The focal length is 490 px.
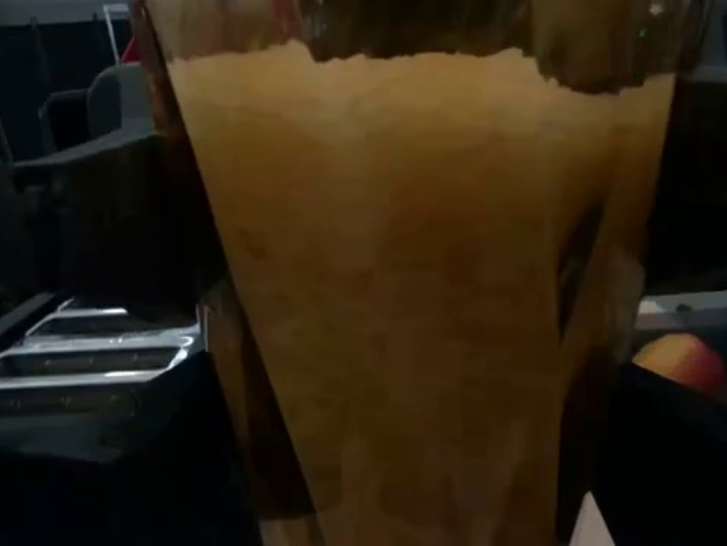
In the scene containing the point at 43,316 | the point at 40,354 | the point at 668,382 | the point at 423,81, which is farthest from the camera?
the point at 43,316

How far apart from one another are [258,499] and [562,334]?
56 mm

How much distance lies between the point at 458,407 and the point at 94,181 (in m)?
0.06

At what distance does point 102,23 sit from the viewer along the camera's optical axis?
386.8 centimetres

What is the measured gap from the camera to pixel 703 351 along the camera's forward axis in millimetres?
438

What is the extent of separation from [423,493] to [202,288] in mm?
47

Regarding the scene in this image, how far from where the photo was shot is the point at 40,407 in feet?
0.90

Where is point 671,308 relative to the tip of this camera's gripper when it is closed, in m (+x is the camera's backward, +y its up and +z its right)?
(-0.411, -0.018, 0.321)

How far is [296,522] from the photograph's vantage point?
82mm

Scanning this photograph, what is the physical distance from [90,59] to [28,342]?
4.32m

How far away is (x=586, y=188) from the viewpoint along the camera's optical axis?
6.0 cm

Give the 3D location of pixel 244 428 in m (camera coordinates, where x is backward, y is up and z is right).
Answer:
(-0.078, -0.025, -0.019)

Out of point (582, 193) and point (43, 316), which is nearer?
point (582, 193)

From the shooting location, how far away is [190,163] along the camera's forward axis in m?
0.07

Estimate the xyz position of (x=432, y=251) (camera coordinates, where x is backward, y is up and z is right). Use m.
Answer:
(-0.062, 0.003, 0.009)

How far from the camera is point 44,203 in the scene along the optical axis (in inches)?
2.42

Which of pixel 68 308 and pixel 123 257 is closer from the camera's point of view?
pixel 123 257

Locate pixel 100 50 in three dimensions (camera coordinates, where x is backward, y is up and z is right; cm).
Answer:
(-386.1, 174.7, -206.6)

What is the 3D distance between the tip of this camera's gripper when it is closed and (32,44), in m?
4.76

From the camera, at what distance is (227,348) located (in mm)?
74

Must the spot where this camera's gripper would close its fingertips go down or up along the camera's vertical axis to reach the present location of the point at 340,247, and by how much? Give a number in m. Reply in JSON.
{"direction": "up", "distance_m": 0.023}

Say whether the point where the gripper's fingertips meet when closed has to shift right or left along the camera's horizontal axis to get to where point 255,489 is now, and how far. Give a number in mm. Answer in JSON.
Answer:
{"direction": "left", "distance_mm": 29}

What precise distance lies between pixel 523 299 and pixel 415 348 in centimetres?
1.6

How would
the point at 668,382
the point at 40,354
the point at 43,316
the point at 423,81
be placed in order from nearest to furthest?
the point at 423,81 < the point at 668,382 < the point at 40,354 < the point at 43,316

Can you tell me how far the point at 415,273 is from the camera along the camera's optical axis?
6.3 centimetres

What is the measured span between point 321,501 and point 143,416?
32 mm

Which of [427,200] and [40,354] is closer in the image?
[427,200]
